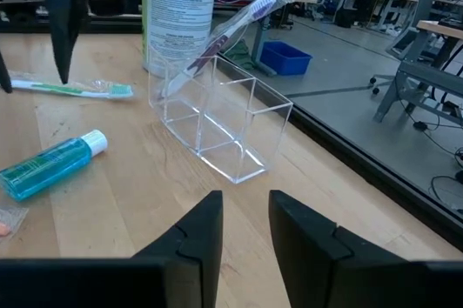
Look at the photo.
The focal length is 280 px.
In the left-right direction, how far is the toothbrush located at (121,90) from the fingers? 14.0 cm left.
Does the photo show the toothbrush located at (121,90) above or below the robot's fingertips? Above.
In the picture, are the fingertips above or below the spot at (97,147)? Below.
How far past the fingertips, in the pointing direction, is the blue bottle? ~11.2 cm.
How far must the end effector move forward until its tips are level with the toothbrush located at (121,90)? ~28.4 cm.
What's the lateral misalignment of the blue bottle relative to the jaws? 15.6 cm left.
